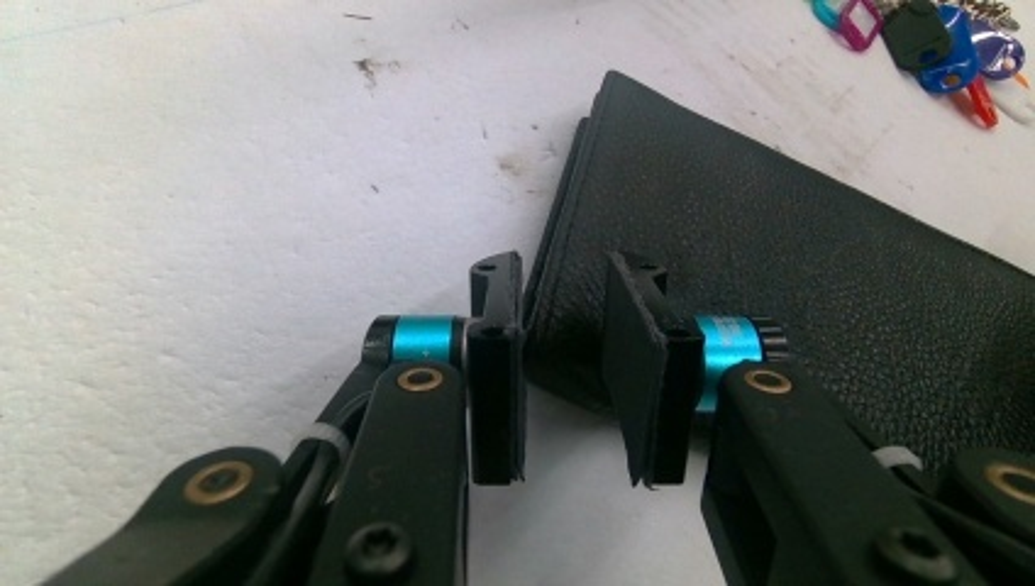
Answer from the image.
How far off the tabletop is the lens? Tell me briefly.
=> The camera is at 11 cm.
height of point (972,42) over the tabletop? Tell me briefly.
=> It's 2 cm up.
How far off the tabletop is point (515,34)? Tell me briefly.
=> Its height is 0 cm.
